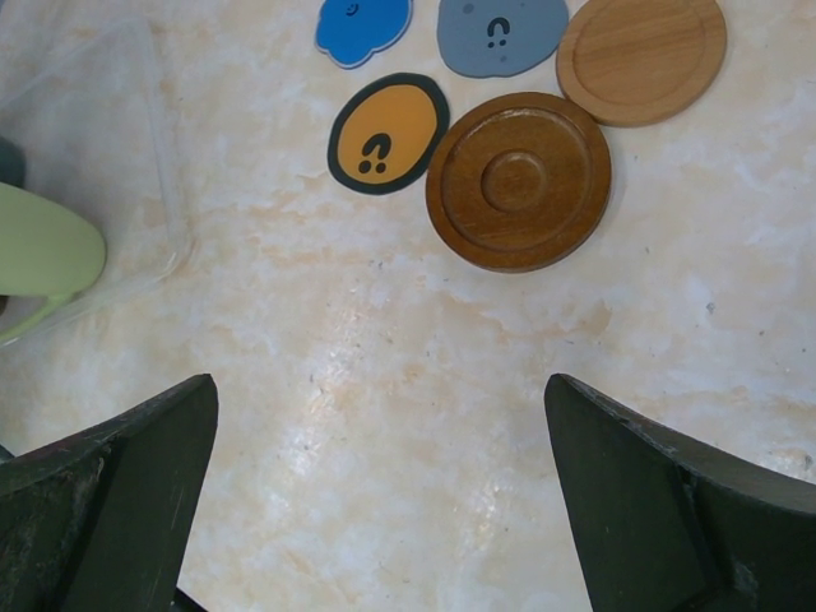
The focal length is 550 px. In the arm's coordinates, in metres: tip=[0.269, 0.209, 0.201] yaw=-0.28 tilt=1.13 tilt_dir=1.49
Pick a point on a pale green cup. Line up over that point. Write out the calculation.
Pale green cup: pixel (8, 244)
Spot straight below the gripper: (511, 411)
Gap right in the image ~ -0.325 m
Gap up in the image ~ 0.113 m
Image right, in the arm's axes = (cos(yaw), sin(yaw)) = (cos(-0.28), sin(-0.28)) = (0.961, -0.276)
Image up, in the arm's axes = (-sin(yaw), cos(yaw)) = (0.276, 0.961)
Move = gap right * image right + gap up * image up = -0.325 * (0.961, -0.276) + 0.113 * (0.276, 0.961) = (-0.281, 0.198) m
Target = tip + move = (0.269, 0.209) + (-0.281, 0.198) = (-0.012, 0.407) m
Length of the move = sqrt((-0.281)**2 + 0.198**2) = 0.344 m
Lined up before the move (within 0.02 m)? 0.344 >= 0.02, so no
